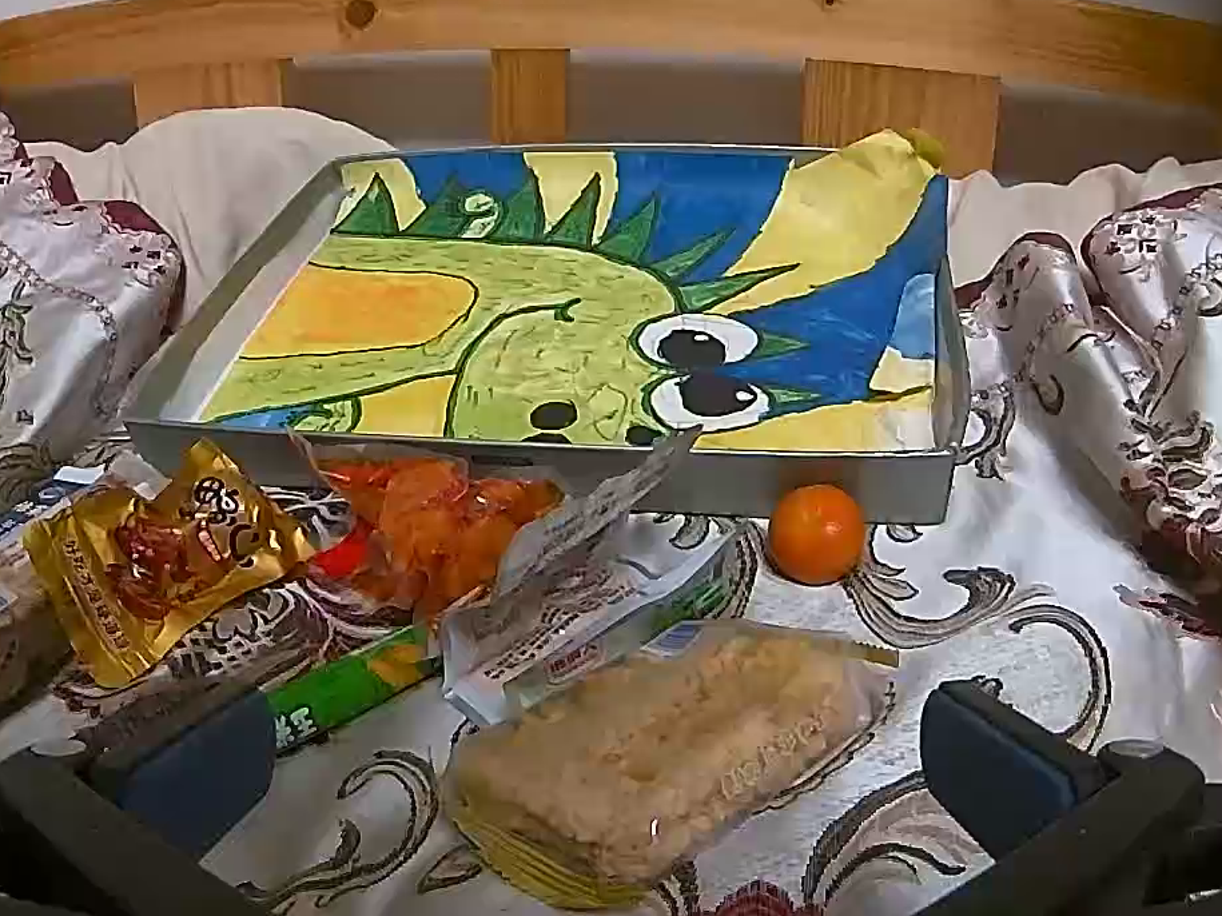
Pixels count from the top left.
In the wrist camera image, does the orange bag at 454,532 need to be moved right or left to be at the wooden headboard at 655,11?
right
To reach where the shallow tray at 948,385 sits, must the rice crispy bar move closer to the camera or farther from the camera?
farther
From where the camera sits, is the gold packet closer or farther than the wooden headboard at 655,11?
closer
